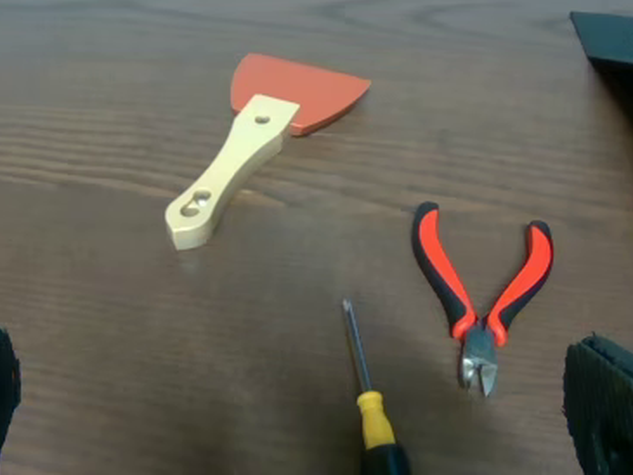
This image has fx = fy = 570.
[request] Lateral offset direction of the pliers relative to the TCP: left or right?
[reply] Right, I think.
[request] How far must you still advance to be level with the orange scraper?
[reply] 0.297 meters in the pointing direction.
[request] What's the along-axis gap between the gripper tips and the pliers?
[reply] 0.123 meters.
